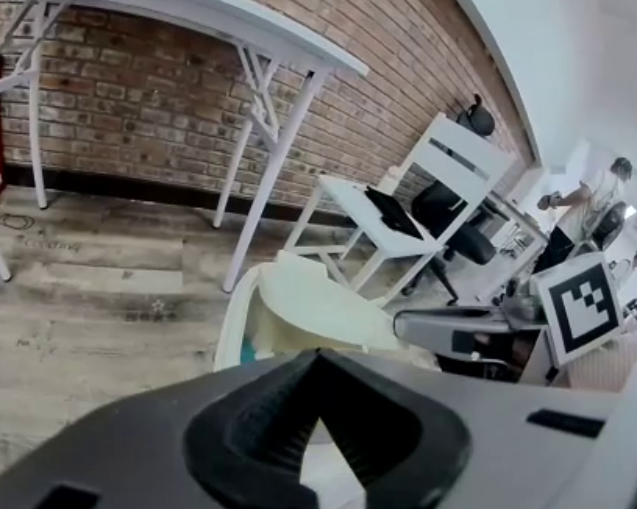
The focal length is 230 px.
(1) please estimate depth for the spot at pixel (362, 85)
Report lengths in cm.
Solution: ~87.9 centimetres
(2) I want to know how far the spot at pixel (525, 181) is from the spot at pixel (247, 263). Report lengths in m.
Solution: ~3.163 metres
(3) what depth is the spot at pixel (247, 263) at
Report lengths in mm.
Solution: ~920 millimetres
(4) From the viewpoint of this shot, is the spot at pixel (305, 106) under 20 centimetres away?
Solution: No
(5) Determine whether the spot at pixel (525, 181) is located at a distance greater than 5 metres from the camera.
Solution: No
